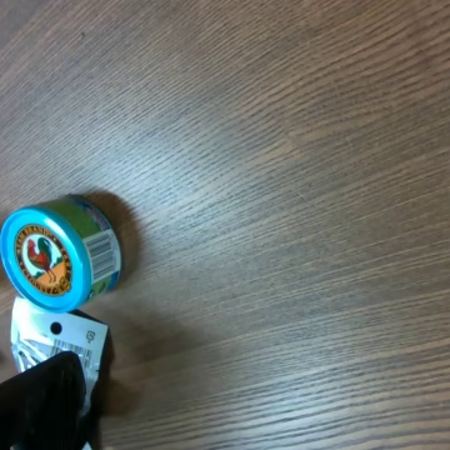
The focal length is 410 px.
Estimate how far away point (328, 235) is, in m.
0.220
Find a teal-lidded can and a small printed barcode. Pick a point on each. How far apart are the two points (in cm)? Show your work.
Teal-lidded can: at (59, 243), depth: about 24.6 cm
Small printed barcode: at (103, 255), depth: about 25.5 cm
Gap in the image plane: about 2.4 cm
Depth gap = 25.5 - 24.6 = 0.9 cm
Total distance = sqrt(gap in the image plane^2 + depth gap^2) = sqrt(2.4^2 + 0.9^2) = 2.6 cm
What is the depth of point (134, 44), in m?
0.230
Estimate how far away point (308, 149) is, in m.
0.211
